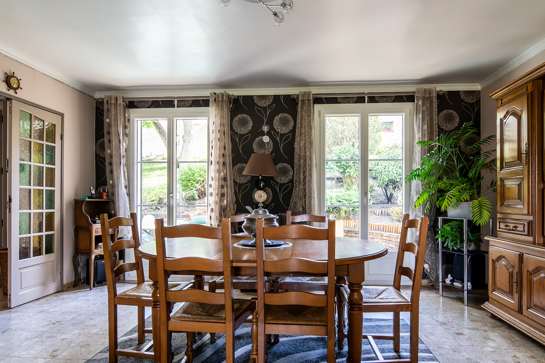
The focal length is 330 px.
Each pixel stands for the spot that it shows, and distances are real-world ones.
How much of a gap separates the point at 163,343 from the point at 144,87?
152 inches

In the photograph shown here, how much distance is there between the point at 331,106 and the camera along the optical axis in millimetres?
4504

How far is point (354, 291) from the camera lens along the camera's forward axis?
1852 millimetres

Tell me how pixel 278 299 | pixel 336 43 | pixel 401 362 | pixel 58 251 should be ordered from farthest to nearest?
pixel 58 251 → pixel 336 43 → pixel 401 362 → pixel 278 299

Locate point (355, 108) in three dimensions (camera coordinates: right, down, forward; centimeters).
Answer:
(113, -98, 448)

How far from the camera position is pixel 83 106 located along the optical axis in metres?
4.70

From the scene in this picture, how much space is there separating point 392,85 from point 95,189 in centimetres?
438

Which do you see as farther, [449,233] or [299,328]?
[449,233]

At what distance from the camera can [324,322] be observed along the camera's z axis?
5.53ft

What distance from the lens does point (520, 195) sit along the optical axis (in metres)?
2.75

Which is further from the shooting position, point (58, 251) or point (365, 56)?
point (58, 251)

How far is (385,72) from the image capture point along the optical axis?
401 cm

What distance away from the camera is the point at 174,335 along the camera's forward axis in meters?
2.78

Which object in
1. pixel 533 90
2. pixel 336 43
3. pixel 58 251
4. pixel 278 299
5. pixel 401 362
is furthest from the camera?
pixel 58 251

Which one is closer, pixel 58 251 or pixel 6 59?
pixel 6 59

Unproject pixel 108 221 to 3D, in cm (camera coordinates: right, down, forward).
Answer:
(-111, 27, 227)

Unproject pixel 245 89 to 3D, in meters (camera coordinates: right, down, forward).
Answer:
(-0.36, -1.26, 4.62)

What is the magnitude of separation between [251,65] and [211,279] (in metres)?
2.40

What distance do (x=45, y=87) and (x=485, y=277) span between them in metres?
5.71

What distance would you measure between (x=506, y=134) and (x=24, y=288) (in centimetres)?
521

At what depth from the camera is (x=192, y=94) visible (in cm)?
471

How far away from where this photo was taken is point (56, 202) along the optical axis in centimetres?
422

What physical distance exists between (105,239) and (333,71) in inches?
122
